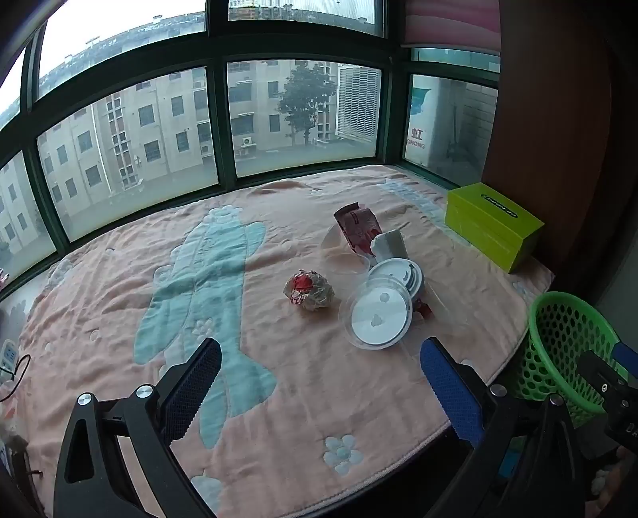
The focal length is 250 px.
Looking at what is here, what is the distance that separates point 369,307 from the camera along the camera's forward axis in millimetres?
314

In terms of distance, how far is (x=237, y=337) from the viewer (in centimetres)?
30.3

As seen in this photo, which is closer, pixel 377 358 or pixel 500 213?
pixel 377 358

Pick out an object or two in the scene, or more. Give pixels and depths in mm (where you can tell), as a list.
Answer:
- clear round lid [377, 314]
- cable [15, 370]
- lime green box [492, 224]: 394 mm
- crumpled paper ball [309, 289]: 316 mm
- white paper cup [388, 245]: 373 mm
- red wrapper [356, 229]: 402 mm

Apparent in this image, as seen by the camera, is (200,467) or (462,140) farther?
(462,140)

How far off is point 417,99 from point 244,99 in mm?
809

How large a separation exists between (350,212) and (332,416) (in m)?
0.312

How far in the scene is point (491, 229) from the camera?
40.0 centimetres

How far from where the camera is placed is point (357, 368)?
27.1 centimetres

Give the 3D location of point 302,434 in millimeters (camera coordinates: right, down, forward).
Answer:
(-16, 167, 211)

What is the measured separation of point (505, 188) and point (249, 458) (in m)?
0.715

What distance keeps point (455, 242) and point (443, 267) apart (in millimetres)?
107

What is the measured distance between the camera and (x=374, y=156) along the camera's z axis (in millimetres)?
912

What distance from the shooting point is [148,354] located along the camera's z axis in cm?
27.0

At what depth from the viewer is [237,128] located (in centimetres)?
61.2

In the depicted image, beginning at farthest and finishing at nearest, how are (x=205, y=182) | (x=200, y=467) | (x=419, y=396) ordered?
1. (x=205, y=182)
2. (x=419, y=396)
3. (x=200, y=467)

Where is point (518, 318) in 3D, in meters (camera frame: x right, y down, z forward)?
(0.335, 0.079, 0.303)

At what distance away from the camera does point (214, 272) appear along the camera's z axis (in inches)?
15.60
